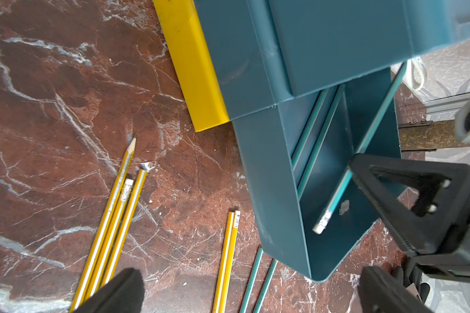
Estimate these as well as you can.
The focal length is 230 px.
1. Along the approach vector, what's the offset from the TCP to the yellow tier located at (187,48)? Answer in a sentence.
The axial distance from the jaws to the yellow tier located at (187,48) is 6.3 inches.
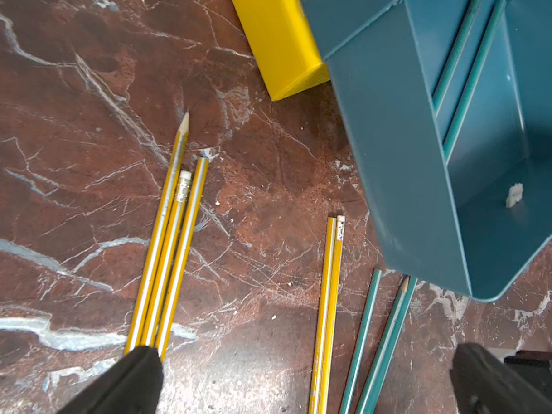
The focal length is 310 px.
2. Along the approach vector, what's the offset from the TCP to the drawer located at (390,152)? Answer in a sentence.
The axial distance from the jaws to the drawer located at (390,152) is 3.1 inches.
